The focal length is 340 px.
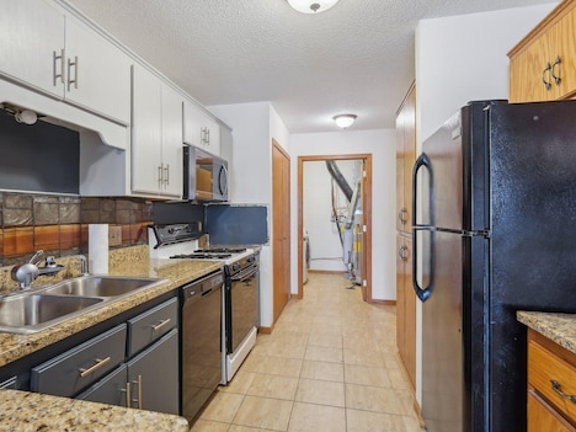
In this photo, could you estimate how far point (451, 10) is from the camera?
2110 millimetres

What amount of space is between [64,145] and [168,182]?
0.66 metres

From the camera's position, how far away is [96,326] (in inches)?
45.9

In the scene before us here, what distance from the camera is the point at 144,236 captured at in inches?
99.6

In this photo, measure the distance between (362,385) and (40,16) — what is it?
2.79 m

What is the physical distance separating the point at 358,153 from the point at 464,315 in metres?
3.80

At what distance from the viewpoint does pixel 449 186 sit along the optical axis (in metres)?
1.52

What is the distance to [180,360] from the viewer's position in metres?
1.75

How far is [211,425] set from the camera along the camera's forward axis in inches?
76.1

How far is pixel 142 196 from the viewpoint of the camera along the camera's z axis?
2.02 metres

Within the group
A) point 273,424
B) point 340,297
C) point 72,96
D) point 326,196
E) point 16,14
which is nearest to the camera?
point 16,14

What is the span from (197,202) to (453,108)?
2.25 m

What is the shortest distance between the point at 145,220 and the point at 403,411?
7.21 ft

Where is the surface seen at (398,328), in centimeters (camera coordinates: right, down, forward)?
(94, 98, 309)

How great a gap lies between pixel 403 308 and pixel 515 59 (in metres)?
1.79

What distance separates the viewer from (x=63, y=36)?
4.49 ft

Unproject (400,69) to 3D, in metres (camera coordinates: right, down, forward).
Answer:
(0.89, -1.19, 2.93)

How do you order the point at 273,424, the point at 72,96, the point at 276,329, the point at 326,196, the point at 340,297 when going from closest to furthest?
1. the point at 72,96
2. the point at 273,424
3. the point at 276,329
4. the point at 340,297
5. the point at 326,196

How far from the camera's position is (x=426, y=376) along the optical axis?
75.5 inches

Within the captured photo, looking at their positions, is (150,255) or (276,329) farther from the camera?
(276,329)

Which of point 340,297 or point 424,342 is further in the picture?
point 340,297

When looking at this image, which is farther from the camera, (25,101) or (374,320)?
(374,320)

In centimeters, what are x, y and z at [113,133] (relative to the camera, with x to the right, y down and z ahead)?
(-93, -44, 172)
